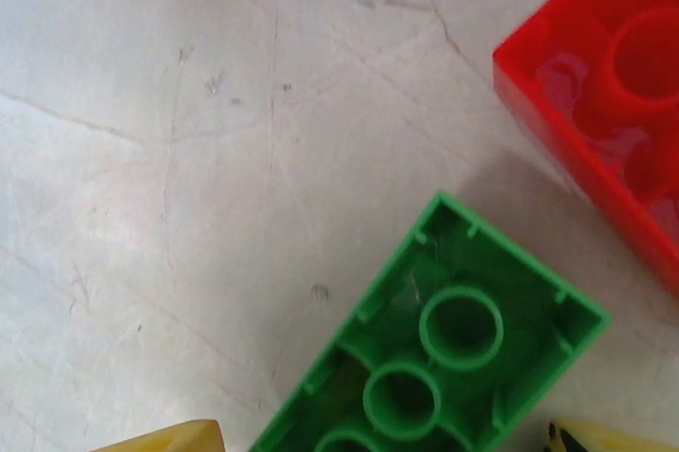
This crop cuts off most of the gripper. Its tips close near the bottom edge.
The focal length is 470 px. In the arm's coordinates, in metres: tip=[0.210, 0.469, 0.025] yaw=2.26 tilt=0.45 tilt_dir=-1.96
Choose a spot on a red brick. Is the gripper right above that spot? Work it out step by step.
Red brick: at (670, 133)
Going straight down, the gripper lands at: (383, 444)
Error right in the picture ≈ 0.046 m
Error up in the picture ≈ 0.056 m
Picture right, in the arm's axes = (cos(yaw), sin(yaw)) = (cos(2.26), sin(2.26)) = (-0.636, 0.772)
Picture up, in the arm's axes = (-sin(yaw), cos(yaw)) = (-0.772, -0.636)
Move = error right × picture right + error up × picture up = 0.046 × (-0.636, 0.772) + 0.056 × (-0.772, -0.636) = (-0.072, 0.000) m
New position = tip + move = (0.210, 0.469) + (-0.072, 0.000) = (0.138, 0.469) m
Distance to move = √((-0.072)² + 0.000²) = 0.072 m
Lined up (within 0.02 m)? 0.072 ≥ 0.02, so no
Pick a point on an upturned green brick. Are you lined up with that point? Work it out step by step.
Upturned green brick: at (418, 373)
Going straight down, the gripper lands at: (383, 444)
Error right in the picture ≈ 0.008 m
Error up in the picture ≈ 0.018 m
Picture right, in the arm's axes = (cos(yaw), sin(yaw)) = (cos(2.26), sin(2.26)) = (-0.636, 0.772)
Picture up, in the arm's axes = (-sin(yaw), cos(yaw)) = (-0.772, -0.636)
Move = error right × picture right + error up × picture up = 0.008 × (-0.636, 0.772) + 0.018 × (-0.772, -0.636) = (-0.019, -0.005) m
New position = tip + move = (0.210, 0.469) + (-0.019, -0.005) = (0.191, 0.464) m
Distance to move = √((-0.019)² + (-0.005)²) = 0.01965 m
Lined up (within 0.02 m)? 0.01965 < 0.02, so yes
